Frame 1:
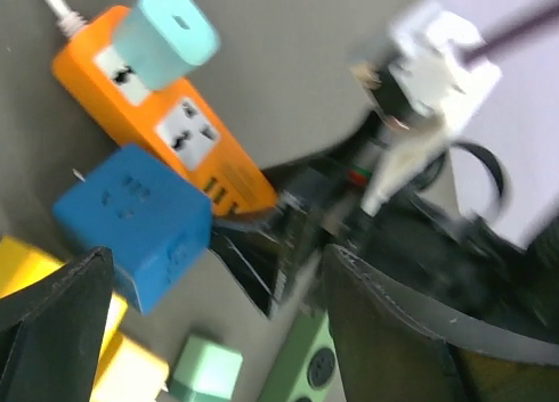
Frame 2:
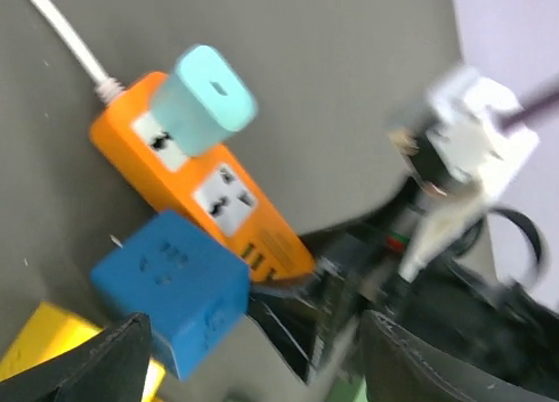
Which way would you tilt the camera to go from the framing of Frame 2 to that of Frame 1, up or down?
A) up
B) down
B)
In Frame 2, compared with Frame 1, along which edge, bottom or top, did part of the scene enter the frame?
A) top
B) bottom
A)
